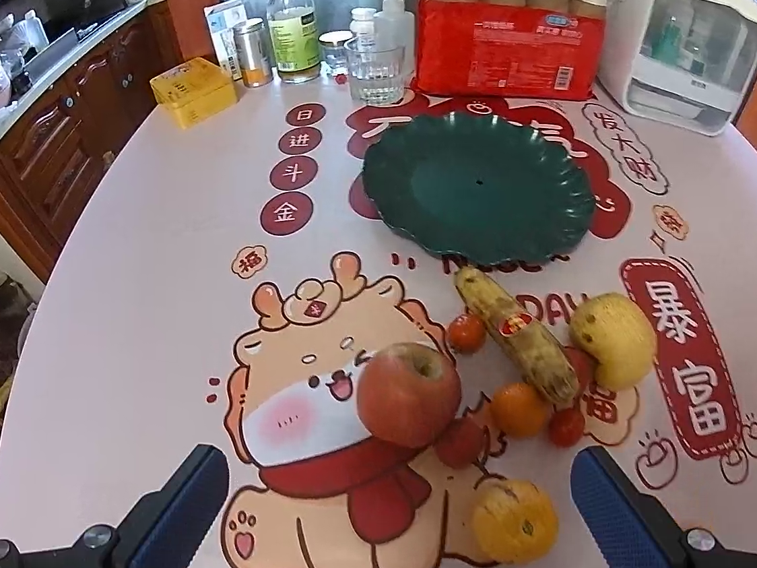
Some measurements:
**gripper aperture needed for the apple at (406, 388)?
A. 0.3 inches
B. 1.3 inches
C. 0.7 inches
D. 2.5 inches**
D

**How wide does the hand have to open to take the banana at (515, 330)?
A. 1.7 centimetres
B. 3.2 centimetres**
B

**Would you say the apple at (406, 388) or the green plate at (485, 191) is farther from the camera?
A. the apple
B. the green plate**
B

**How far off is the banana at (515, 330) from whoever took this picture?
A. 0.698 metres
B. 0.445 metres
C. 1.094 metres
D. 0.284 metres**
D

